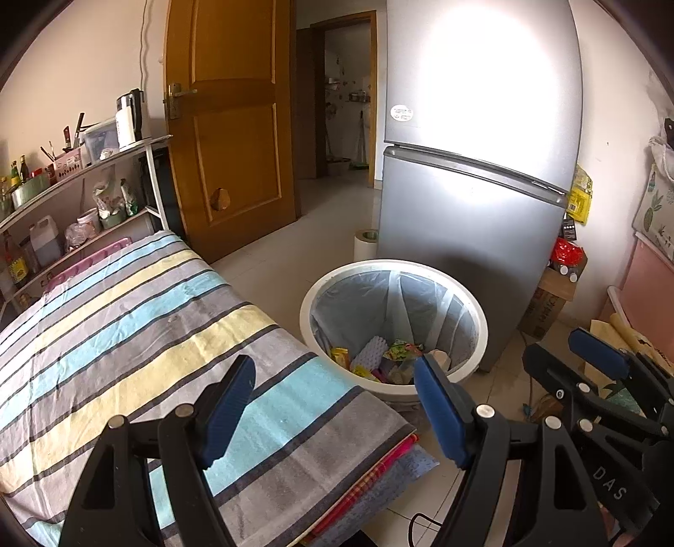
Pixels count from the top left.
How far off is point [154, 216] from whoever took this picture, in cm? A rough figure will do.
110

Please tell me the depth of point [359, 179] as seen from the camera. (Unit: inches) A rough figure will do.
109

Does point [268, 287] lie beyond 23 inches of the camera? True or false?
True.

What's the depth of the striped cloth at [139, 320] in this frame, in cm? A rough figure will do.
24

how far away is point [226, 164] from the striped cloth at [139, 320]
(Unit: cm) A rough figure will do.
116

